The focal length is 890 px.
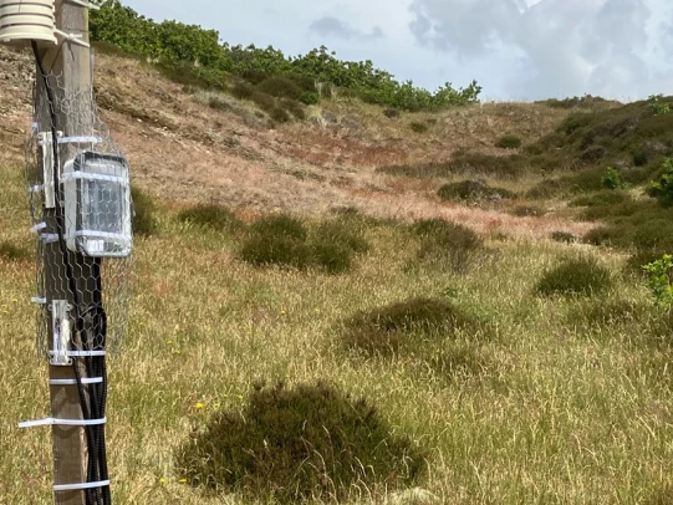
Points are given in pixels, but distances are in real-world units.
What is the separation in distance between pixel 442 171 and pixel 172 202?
67.5 feet

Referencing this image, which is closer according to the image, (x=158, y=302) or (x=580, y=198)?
(x=158, y=302)

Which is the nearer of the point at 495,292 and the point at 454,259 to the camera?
the point at 495,292

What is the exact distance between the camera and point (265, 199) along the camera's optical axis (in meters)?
21.5

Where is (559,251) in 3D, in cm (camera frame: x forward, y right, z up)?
(1675, 423, -2)

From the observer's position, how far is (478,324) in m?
9.42

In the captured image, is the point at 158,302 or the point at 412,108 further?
the point at 412,108

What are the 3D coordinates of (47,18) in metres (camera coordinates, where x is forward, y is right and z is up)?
(1.68, -0.51, 0.41)

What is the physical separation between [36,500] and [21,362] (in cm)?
301

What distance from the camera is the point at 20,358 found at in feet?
23.2

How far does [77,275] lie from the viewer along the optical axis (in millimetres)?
1731

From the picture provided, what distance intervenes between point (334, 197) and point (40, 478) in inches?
786

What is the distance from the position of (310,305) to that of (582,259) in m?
5.75

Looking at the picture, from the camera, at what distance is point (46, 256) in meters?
1.75

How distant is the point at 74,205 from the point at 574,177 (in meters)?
33.6

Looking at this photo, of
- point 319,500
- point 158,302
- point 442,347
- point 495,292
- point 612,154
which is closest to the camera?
point 319,500

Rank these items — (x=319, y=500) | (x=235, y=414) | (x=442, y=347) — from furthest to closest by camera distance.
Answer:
(x=442, y=347), (x=235, y=414), (x=319, y=500)

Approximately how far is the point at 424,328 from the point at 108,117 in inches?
802

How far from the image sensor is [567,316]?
10.2 meters

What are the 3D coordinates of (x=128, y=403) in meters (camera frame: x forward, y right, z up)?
(6.38, -1.48, -1.09)

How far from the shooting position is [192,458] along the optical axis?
16.7ft

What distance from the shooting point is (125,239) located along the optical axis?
1767 millimetres

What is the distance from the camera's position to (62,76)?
5.84 ft
